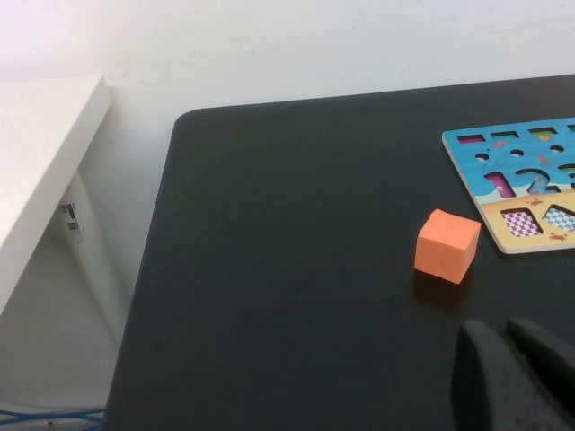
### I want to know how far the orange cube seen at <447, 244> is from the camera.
40.0 cm

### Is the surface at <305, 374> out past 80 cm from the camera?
nope

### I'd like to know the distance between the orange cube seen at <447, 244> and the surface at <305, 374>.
13.9 cm

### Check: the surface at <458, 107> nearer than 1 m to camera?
yep

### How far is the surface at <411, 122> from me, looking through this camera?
61.7 cm

